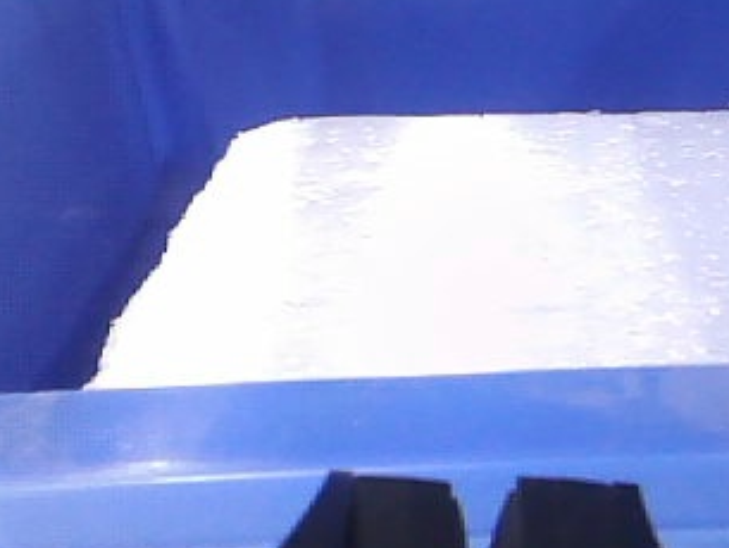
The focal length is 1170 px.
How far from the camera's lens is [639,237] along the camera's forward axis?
39.4 centimetres

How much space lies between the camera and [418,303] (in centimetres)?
37.0

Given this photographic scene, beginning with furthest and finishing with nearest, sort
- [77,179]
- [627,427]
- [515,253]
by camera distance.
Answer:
[77,179] → [515,253] → [627,427]

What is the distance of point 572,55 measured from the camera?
23.84 inches

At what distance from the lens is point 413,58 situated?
614 mm

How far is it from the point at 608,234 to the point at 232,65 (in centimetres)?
28.9

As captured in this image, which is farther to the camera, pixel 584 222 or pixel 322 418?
pixel 584 222

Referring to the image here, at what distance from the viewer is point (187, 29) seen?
24.39 inches

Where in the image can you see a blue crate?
(427, 461)

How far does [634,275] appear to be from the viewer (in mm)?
372

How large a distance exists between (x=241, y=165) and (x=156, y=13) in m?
0.170

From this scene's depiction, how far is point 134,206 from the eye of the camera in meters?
0.576

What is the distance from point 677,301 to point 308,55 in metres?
0.315

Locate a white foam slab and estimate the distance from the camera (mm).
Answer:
(520, 246), 397 mm

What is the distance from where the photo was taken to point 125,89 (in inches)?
23.09

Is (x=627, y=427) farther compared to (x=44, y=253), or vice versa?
(x=44, y=253)

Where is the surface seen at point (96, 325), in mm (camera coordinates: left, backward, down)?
(111, -503, 22)

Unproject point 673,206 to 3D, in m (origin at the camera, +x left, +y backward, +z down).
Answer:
(-0.109, -0.411, -0.024)
